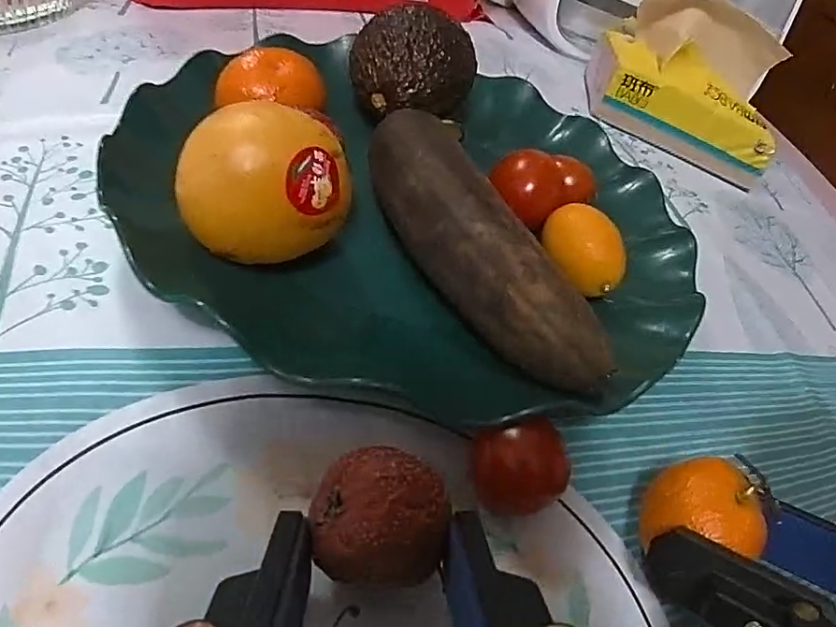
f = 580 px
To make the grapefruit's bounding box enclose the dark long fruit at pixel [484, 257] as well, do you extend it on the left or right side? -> right
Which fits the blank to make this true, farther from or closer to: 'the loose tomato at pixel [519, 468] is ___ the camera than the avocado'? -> closer to
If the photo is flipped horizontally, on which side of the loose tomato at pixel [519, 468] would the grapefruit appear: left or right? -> right
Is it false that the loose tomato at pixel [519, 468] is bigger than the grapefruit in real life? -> yes
